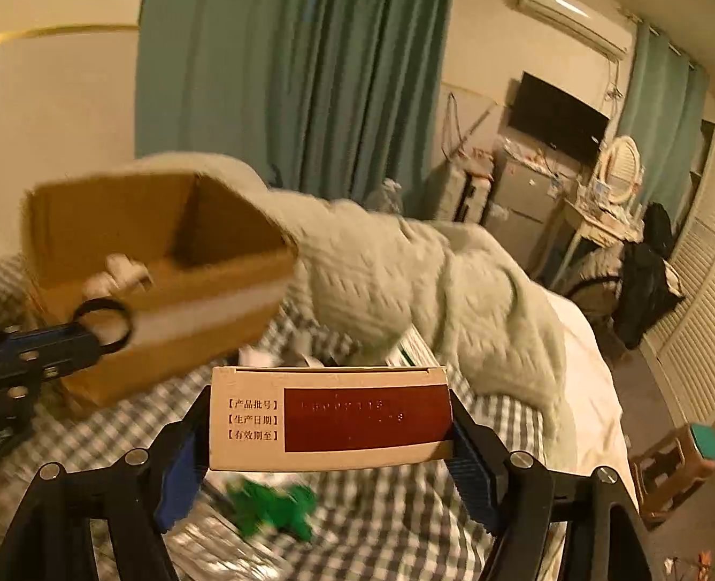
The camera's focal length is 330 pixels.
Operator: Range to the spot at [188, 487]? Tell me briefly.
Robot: 7 cm.
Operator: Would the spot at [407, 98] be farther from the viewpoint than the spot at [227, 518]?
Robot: Yes.
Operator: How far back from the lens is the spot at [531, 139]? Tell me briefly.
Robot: Roughly 183 cm from the viewpoint.
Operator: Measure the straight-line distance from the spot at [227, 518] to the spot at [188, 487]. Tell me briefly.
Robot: approx 21 cm
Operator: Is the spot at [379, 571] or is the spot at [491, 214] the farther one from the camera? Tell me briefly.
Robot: The spot at [491, 214], by depth.
